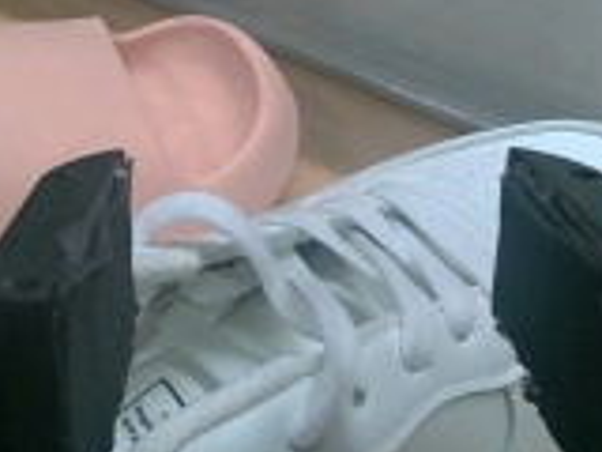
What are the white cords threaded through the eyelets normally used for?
Tightening and fastening a shoe
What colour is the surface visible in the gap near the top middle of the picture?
Brown
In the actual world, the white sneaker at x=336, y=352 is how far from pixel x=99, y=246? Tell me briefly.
Pixel x=99, y=246 lies at a distance from the white sneaker at x=336, y=352 of about 2.5 inches.
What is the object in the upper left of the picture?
A pink slipper or slide
